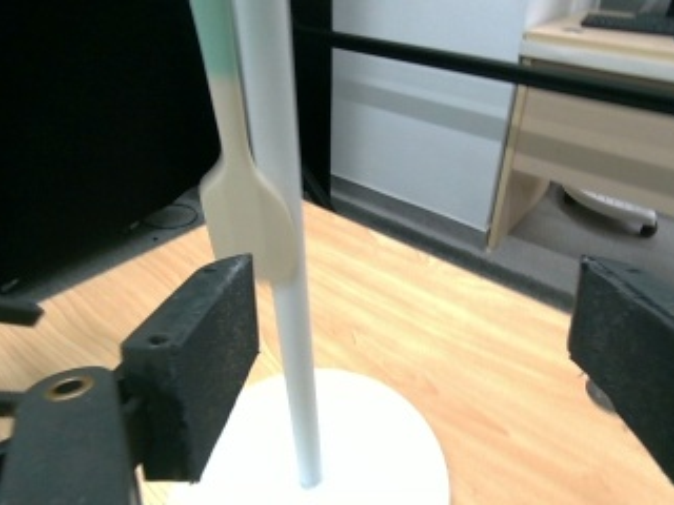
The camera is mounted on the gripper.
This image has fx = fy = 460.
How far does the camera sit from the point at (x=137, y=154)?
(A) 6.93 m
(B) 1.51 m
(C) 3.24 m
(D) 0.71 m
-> B
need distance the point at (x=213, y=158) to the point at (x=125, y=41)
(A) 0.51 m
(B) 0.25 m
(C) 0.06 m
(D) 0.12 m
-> A
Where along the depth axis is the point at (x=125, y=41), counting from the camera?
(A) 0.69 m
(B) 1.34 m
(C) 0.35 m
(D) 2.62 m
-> B
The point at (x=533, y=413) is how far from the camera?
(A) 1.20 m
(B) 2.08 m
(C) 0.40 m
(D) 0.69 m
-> C
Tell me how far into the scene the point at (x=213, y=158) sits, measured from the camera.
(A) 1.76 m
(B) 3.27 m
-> A
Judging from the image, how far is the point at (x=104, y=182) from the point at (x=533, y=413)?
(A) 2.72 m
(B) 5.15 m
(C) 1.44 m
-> C
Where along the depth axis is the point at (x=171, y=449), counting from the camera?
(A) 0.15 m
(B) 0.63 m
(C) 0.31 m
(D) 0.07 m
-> D
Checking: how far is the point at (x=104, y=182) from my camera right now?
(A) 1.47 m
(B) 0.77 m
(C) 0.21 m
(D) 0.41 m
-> A
